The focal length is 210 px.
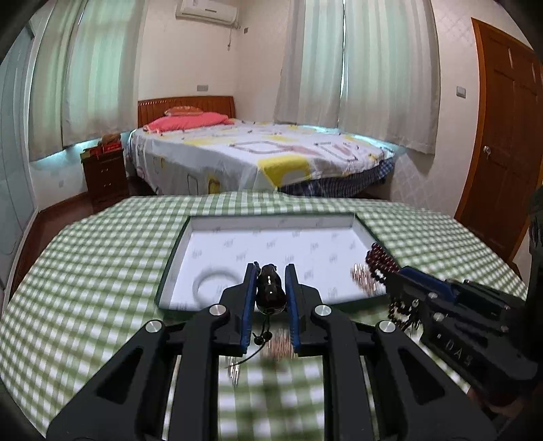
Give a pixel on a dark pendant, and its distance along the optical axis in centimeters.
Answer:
[270,292], 10.9 centimeters

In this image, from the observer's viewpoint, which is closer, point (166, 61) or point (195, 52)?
point (166, 61)

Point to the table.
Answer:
(85, 271)

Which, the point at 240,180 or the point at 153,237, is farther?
the point at 240,180

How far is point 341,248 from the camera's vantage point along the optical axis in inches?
13.91

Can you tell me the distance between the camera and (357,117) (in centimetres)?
151.8

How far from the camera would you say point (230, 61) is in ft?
7.481

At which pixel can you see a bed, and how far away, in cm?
[258, 159], 61.3 cm

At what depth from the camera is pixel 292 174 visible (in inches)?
26.07

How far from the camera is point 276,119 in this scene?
7.002 feet

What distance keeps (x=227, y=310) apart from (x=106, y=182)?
216.2 cm

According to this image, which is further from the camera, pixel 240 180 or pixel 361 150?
pixel 361 150

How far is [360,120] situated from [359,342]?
1835 millimetres

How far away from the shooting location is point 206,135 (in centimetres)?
118.6

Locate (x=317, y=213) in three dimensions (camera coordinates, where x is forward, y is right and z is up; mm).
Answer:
(397, 90, 10)

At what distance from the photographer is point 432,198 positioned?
4.361ft

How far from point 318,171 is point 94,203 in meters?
2.021

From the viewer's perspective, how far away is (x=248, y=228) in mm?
387

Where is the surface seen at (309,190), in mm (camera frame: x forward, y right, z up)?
(735, 138, 103)

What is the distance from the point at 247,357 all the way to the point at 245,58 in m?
3.046
